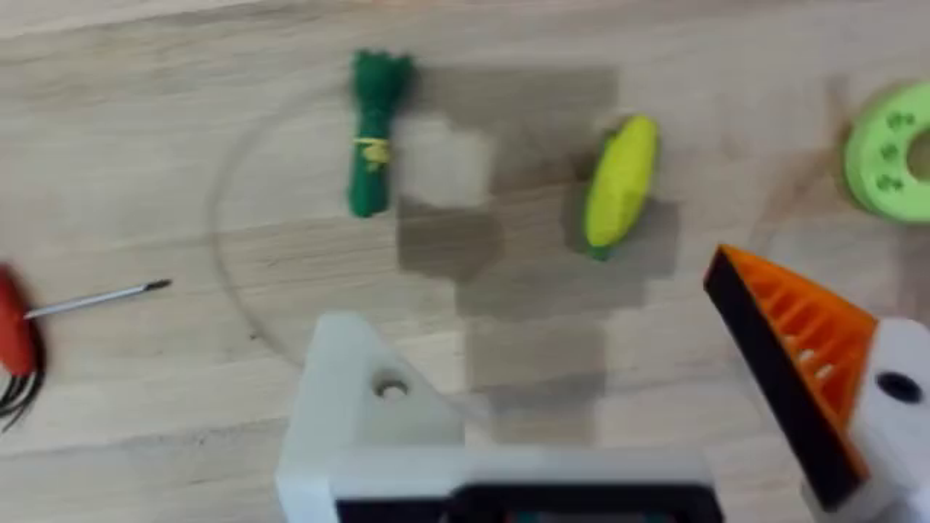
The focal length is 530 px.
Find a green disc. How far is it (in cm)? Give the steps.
Position in the image: (890, 191)
Endpoints: (887, 98), (887, 217)
Apparent span = 217 − 98 = 119 px
True span ≈ 7.6 cm
Distance = focal length × true span / apparent span = 530 × 7.6 / 119 = 33.8 cm
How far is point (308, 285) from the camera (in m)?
0.37
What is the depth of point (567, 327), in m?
0.37
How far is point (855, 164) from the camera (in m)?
0.35
